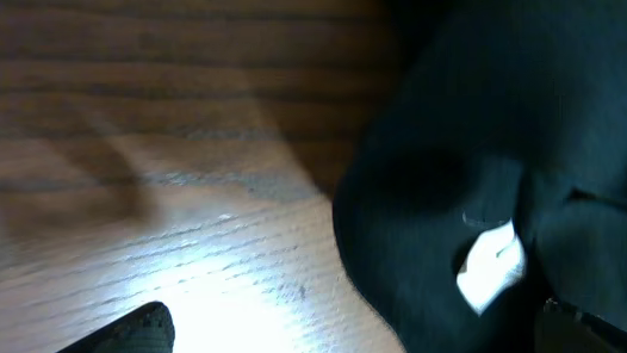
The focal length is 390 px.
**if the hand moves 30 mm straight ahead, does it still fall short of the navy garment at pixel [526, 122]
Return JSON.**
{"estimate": true}

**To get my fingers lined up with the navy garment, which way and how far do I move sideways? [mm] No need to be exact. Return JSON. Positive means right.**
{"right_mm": 59}

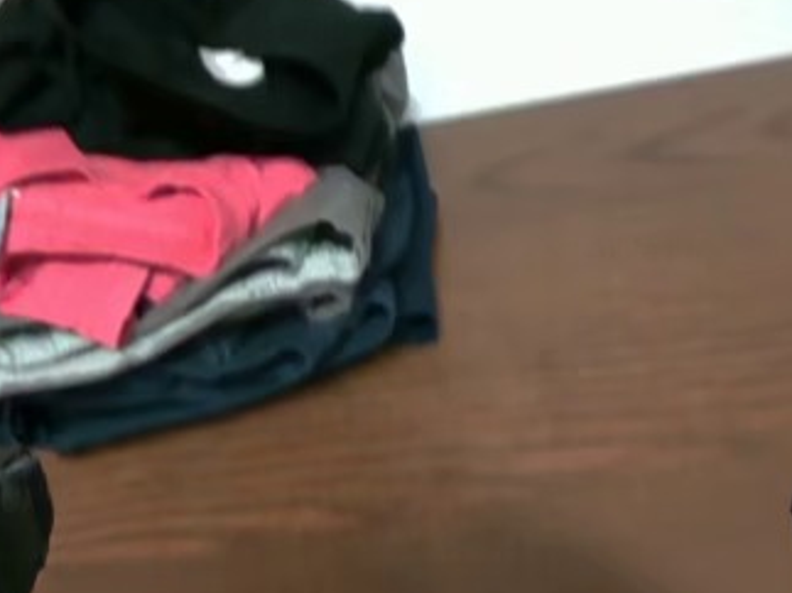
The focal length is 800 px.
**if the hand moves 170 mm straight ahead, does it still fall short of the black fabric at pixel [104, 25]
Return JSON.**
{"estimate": true}

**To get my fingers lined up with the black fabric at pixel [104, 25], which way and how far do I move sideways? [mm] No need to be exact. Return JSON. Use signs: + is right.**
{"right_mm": -141}

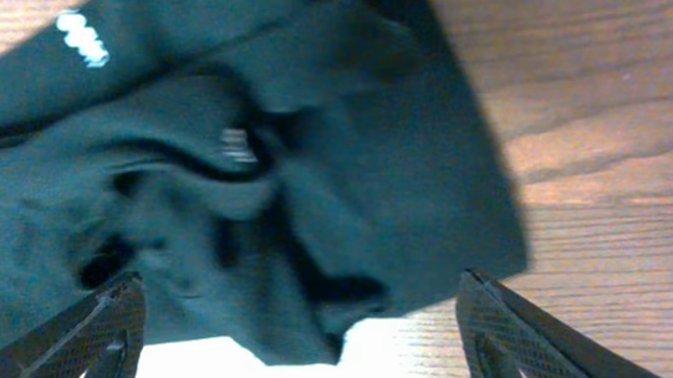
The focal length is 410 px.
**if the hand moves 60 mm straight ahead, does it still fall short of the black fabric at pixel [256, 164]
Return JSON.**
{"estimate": true}

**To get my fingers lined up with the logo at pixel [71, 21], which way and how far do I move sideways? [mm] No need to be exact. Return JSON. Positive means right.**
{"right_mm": -132}

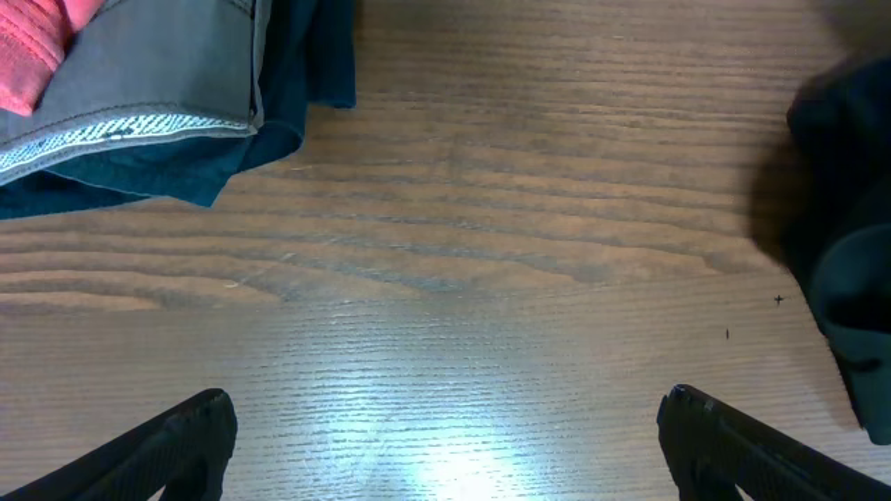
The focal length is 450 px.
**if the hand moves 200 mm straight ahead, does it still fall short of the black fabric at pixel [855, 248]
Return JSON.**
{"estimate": false}

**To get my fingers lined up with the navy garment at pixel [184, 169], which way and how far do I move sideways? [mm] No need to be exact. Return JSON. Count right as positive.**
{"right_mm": -105}

